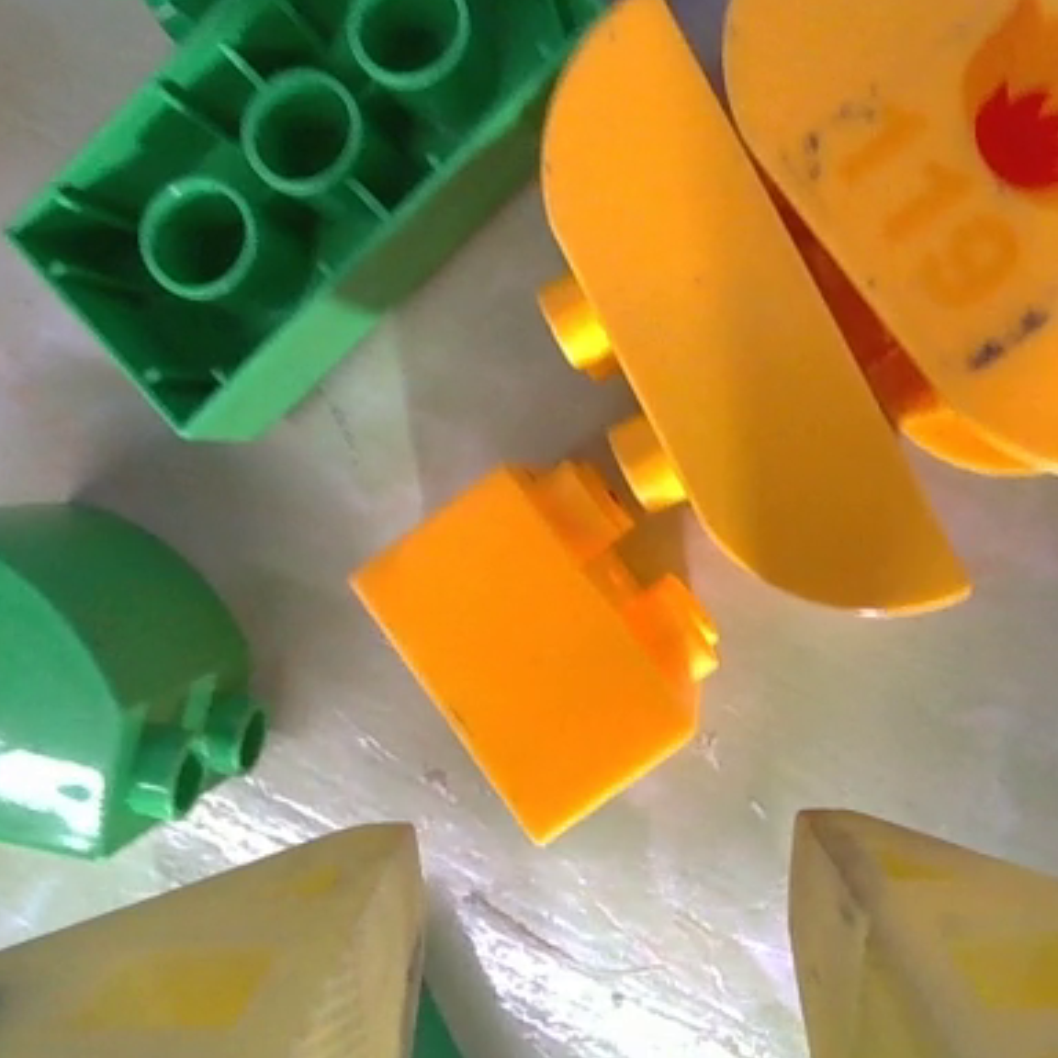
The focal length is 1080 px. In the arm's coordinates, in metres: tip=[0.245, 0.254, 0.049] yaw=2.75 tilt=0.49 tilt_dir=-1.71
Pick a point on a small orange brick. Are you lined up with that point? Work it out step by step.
Small orange brick: pixel (541, 646)
Spot straight below the gripper: (626, 813)
Gap right in the picture: about -0.008 m
Gap up in the picture: about 0.017 m
Picture right, in the arm's axes = (cos(yaw), sin(yaw)) = (cos(2.75), sin(2.75)) = (-0.924, 0.382)
Picture up, in the arm's axes = (-sin(yaw), cos(yaw)) = (-0.382, -0.924)
Move = gap right * picture right + gap up * picture up = -0.008 * (-0.924, 0.382) + 0.017 * (-0.382, -0.924) = (0.001, -0.019) m
Goal = tip + move = (0.245, 0.254) + (0.001, -0.019) = (0.246, 0.235) m
Distance to move = sqrt(0.001^2 + (-0.019)^2) = 0.019 m
Lined up (within 0.02 m)? 0.019 < 0.02, so yes
